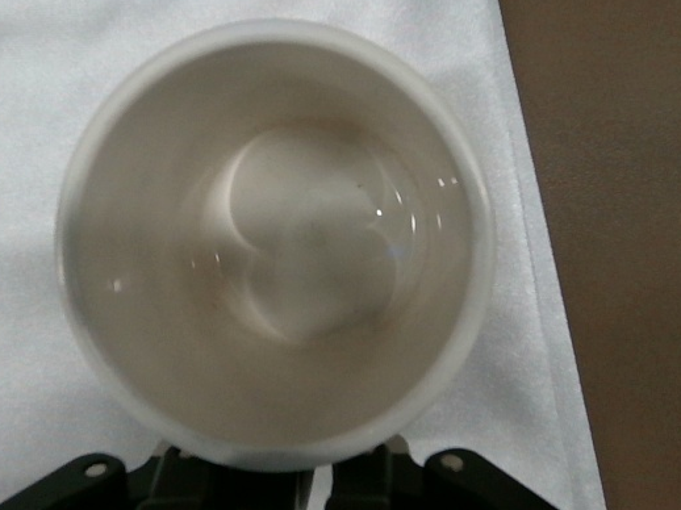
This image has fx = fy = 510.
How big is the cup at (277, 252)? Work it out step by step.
Physical size ≈ 9.6 cm
Opposite edges: (221, 27), (329, 461)
Size in the image = √((329 - 221)² + (461 - 27)²) = 447 px
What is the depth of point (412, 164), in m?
0.160
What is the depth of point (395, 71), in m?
0.161
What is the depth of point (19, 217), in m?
0.205
